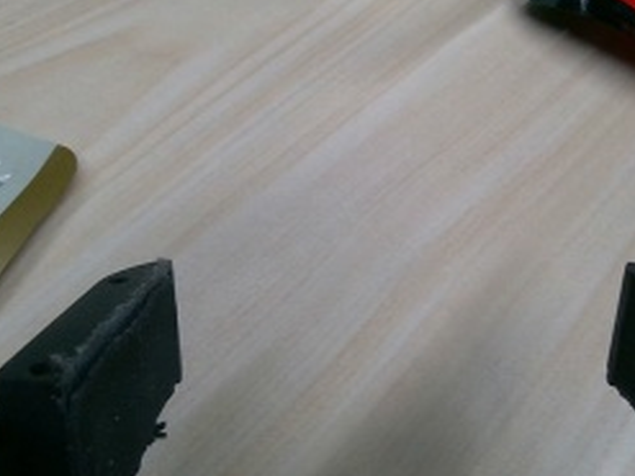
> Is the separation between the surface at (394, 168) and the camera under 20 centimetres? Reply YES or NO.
YES
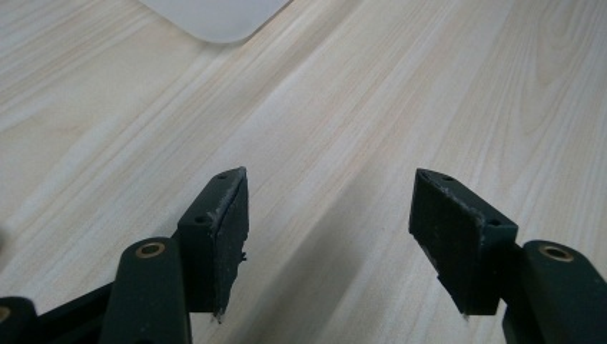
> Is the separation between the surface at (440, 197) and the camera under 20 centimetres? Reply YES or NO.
YES
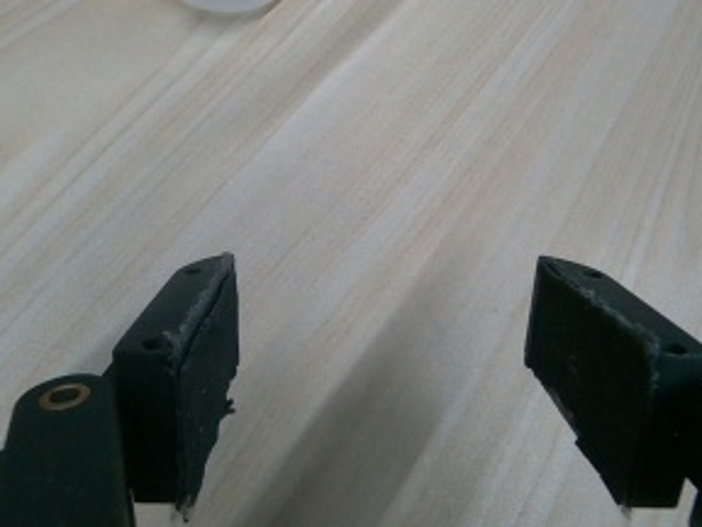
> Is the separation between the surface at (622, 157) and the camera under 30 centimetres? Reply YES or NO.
YES
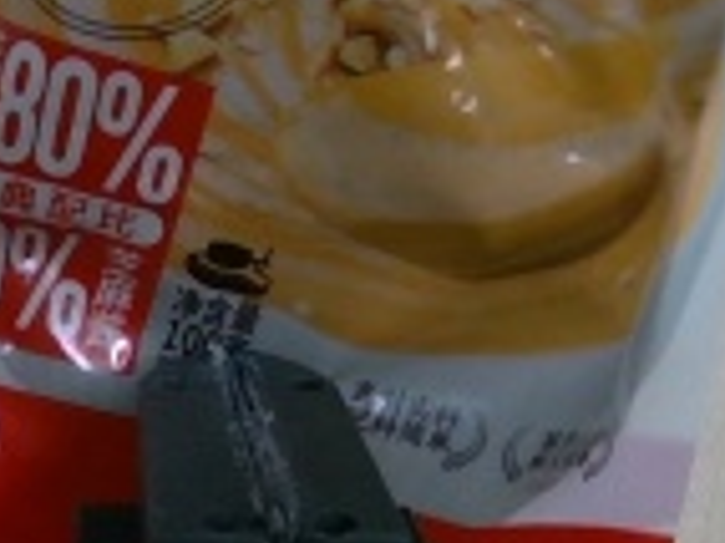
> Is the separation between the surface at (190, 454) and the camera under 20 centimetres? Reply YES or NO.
YES
